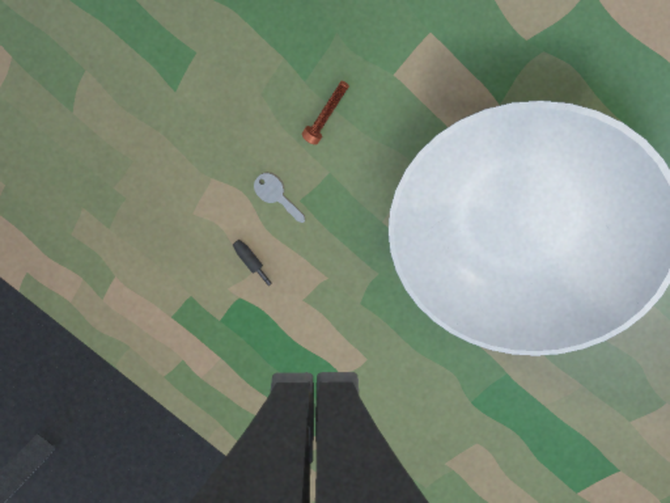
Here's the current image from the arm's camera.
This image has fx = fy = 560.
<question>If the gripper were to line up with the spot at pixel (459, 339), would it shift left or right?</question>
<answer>right</answer>
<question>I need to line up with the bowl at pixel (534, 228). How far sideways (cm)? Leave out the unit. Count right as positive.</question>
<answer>12.0</answer>
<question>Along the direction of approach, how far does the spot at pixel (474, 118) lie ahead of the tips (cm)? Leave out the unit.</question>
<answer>17.3</answer>
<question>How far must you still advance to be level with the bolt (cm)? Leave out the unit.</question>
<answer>22.4</answer>
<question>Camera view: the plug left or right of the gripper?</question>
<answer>left</answer>
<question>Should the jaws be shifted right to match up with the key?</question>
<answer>no</answer>
